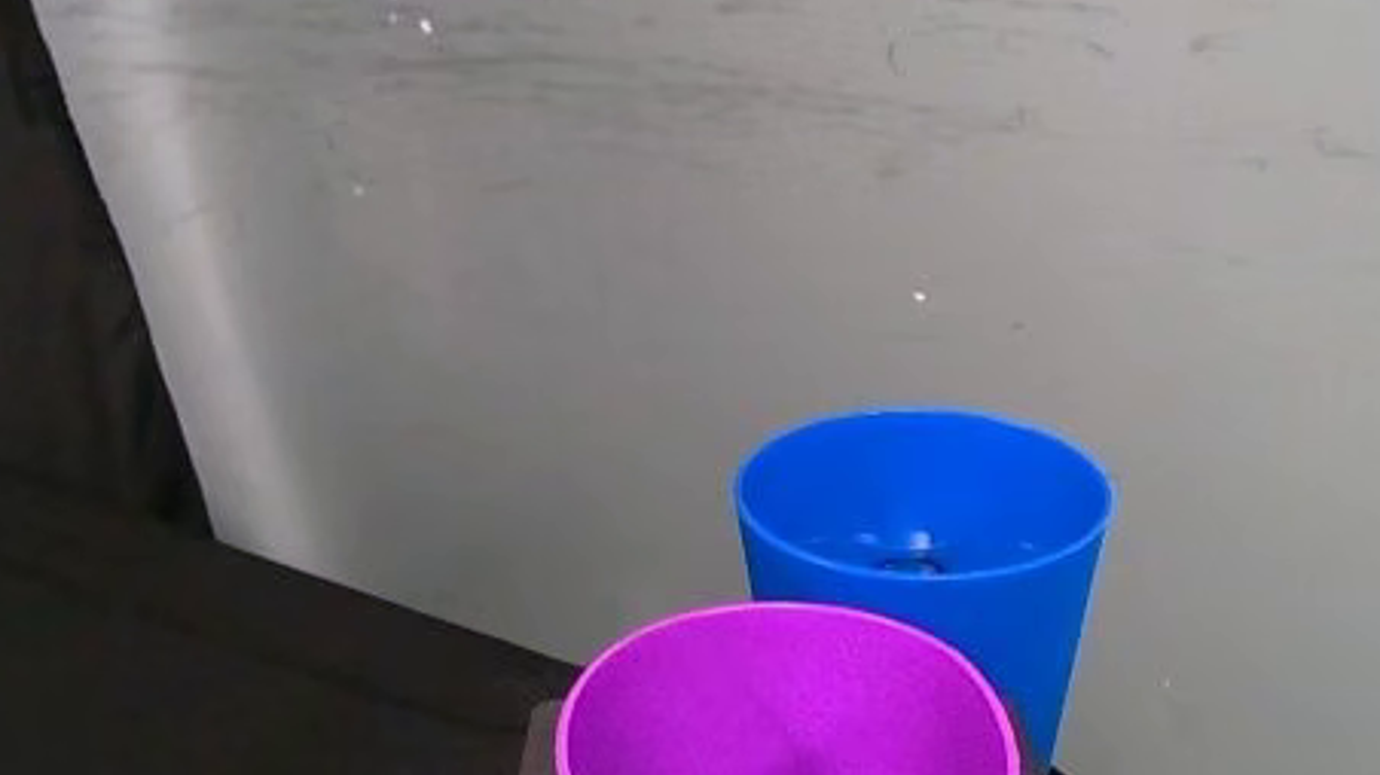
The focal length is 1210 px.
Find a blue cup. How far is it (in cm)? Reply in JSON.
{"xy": [957, 526], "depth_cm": 22.6}
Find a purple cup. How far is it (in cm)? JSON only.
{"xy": [789, 773], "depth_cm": 15.9}
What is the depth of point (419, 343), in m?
0.859
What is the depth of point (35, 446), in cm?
84.7
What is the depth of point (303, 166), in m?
0.847
